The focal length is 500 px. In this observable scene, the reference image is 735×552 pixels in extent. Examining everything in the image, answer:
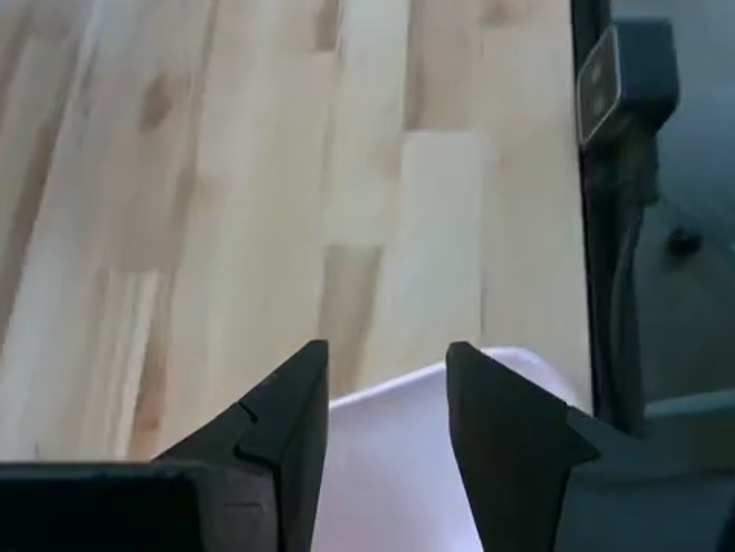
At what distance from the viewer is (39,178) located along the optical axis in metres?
0.318

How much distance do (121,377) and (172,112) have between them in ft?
0.564

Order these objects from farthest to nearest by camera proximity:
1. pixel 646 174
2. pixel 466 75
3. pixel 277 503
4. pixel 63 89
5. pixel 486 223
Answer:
pixel 63 89 → pixel 466 75 → pixel 486 223 → pixel 646 174 → pixel 277 503

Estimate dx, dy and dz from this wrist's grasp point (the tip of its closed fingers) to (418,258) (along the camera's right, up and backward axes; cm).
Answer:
(2.2, 3.0, -16.6)

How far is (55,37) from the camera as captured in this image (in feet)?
1.154

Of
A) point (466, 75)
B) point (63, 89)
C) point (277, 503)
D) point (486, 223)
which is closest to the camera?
point (277, 503)

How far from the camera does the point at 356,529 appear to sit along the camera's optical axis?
240 mm

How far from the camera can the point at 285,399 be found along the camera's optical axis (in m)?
0.075

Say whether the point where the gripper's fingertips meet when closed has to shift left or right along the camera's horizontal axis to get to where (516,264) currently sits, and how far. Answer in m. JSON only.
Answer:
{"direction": "right", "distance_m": 0.073}

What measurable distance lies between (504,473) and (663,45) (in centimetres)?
23.8

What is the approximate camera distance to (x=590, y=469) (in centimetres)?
5.7

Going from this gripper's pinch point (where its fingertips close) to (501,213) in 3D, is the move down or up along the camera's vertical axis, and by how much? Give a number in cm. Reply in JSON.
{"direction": "up", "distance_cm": 5.4}

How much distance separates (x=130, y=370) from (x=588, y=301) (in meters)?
0.252

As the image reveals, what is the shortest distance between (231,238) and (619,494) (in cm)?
26.7

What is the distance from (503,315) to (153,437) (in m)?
0.198

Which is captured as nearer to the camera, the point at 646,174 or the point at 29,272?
the point at 646,174

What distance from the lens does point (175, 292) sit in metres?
0.286

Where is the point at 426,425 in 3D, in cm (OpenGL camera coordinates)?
(2.9, -7.5, -25.0)

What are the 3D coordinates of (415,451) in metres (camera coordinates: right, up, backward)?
(0.024, -0.087, -0.247)

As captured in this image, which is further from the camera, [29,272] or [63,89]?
[63,89]

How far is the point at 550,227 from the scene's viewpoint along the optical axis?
0.891ft

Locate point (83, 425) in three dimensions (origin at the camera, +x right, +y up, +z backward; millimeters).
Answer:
(-159, -84, -269)

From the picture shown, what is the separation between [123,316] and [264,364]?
0.301ft

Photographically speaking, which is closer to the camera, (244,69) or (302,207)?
(302,207)

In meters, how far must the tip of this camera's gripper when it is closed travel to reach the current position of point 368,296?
0.163

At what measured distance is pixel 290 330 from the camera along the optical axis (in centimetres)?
27.2

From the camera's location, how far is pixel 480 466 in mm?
84
